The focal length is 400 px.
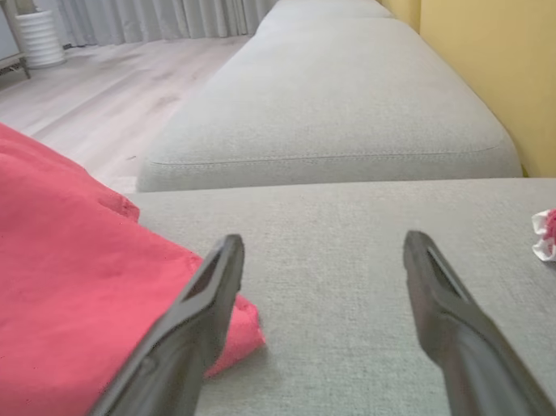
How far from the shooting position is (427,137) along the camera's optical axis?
0.52 metres

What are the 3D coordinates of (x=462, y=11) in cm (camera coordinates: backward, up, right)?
(-85.7, 44.3, 41.3)

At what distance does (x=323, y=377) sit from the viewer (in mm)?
195

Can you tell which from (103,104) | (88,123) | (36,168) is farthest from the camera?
(103,104)

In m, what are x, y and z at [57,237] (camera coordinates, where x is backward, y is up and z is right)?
(-0.243, -0.018, -0.127)

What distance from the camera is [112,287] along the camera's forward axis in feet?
0.76

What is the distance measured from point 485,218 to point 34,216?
311mm

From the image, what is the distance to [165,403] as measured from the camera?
0.215 feet

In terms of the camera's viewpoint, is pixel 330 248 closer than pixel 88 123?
Yes

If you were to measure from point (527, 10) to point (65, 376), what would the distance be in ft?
2.28

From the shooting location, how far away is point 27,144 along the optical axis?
28.9 centimetres

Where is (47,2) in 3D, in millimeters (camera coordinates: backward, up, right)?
(-3418, 1685, -1883)

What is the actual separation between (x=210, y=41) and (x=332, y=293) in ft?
11.52

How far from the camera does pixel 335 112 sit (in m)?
0.59

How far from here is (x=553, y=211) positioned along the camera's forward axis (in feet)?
0.79

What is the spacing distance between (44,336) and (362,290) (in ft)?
0.55

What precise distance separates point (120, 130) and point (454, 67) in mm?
1329

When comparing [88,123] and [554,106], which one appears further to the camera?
[88,123]

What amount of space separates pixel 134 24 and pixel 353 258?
3940mm

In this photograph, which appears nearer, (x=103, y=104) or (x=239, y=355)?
(x=239, y=355)

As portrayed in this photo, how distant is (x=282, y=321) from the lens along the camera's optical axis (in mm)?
228

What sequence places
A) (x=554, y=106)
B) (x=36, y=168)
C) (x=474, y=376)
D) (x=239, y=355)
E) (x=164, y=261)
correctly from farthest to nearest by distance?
(x=554, y=106)
(x=36, y=168)
(x=164, y=261)
(x=239, y=355)
(x=474, y=376)

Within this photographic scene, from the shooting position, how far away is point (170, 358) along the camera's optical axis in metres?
0.07
